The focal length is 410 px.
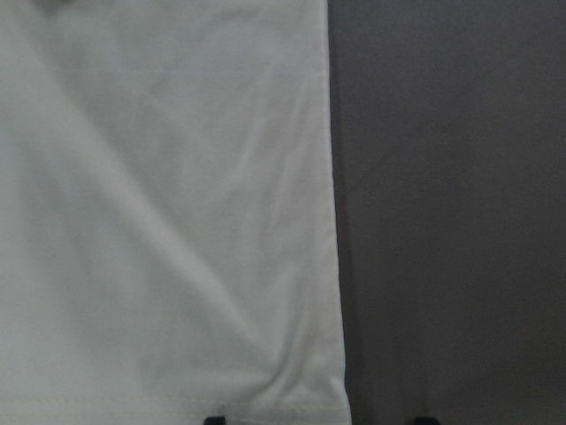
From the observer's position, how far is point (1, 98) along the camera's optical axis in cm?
14.1

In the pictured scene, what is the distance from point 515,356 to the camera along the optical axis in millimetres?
143

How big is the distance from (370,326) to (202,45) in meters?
0.113

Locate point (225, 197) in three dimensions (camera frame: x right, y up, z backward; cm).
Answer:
(-2.0, 0.5, -14.2)

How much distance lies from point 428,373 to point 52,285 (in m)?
0.138

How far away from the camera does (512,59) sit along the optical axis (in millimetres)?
137

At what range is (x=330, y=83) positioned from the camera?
0.459 feet

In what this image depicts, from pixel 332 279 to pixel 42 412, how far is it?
0.117 metres

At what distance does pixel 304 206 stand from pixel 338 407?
7.1 cm

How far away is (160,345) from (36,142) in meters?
0.083

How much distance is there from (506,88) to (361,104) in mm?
49

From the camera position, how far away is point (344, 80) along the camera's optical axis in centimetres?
13.9

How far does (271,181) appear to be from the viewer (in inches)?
5.54

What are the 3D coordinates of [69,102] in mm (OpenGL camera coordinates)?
(-74, 38, -141)

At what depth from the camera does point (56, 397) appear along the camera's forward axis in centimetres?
14.9

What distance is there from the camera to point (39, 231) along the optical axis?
145mm

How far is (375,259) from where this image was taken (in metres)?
0.143

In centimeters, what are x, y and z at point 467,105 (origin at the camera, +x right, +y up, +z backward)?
(6.2, 3.6, -13.8)
